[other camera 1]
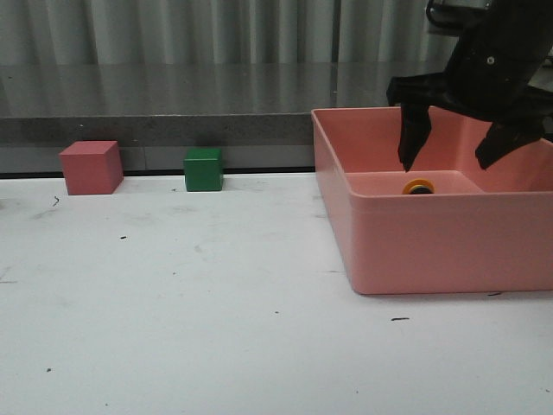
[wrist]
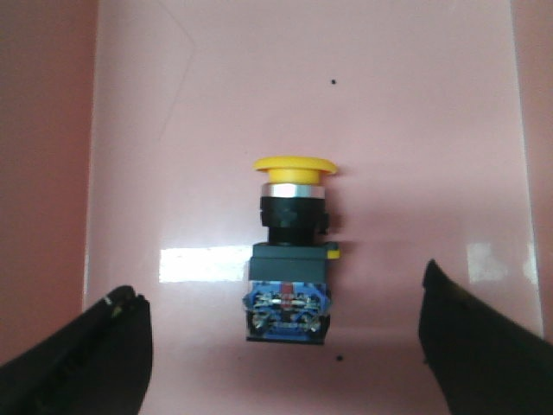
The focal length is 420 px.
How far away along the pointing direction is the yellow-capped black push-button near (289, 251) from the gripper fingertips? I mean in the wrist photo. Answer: 63 millimetres
